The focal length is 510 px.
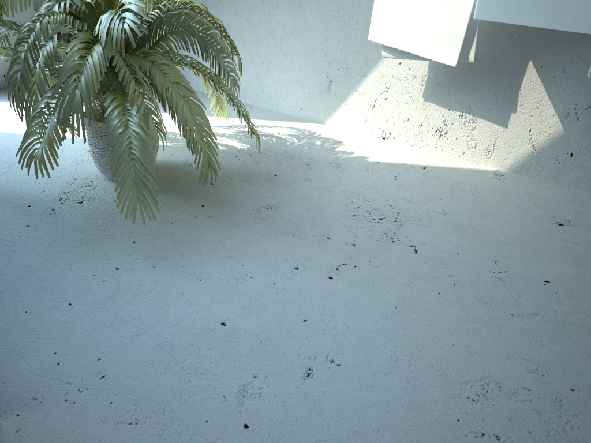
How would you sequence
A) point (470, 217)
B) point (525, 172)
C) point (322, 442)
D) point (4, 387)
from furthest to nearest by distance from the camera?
point (525, 172) > point (470, 217) > point (4, 387) > point (322, 442)

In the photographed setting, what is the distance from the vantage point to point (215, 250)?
1.75 meters

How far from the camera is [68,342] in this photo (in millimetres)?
1376

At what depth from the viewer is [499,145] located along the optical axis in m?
2.29

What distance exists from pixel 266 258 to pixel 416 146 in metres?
1.17

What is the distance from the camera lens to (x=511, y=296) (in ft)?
5.18

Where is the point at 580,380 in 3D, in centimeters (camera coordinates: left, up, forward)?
(-72, -41, 130)

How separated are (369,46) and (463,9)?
57 cm

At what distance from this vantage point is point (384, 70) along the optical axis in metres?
2.44

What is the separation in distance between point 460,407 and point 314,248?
731 millimetres

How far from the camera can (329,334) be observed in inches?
56.1

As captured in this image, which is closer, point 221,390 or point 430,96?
point 221,390

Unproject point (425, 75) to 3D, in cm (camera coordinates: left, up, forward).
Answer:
(-59, 67, 234)

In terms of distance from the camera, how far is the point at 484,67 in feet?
7.14

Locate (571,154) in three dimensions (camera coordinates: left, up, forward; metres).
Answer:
(-1.15, 0.28, 2.13)

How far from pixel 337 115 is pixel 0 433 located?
6.77ft

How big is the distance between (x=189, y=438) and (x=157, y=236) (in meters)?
0.84

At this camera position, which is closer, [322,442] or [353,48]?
[322,442]

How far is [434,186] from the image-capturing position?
2.18m

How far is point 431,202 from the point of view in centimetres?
206

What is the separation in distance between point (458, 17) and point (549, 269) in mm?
996

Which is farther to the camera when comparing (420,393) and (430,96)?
(430,96)

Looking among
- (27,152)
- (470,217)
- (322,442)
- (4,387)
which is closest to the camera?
(322,442)
